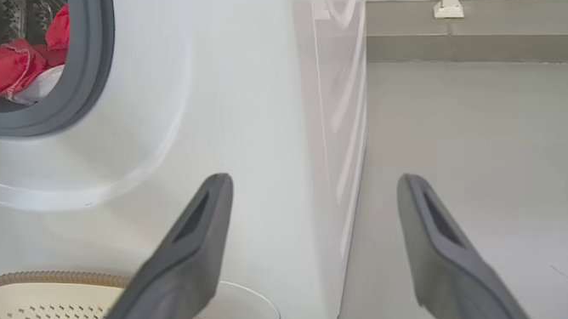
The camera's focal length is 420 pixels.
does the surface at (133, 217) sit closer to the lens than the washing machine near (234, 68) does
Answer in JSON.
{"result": false}

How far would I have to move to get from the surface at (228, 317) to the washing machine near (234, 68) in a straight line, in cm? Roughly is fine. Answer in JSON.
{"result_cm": 31}

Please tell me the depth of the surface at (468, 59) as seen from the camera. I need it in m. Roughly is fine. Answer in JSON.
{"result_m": 0.94}

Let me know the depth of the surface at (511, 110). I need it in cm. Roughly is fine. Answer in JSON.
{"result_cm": 78}

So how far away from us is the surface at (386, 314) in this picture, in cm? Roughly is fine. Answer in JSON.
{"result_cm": 52}

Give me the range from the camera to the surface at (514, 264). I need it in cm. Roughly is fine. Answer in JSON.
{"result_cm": 54}

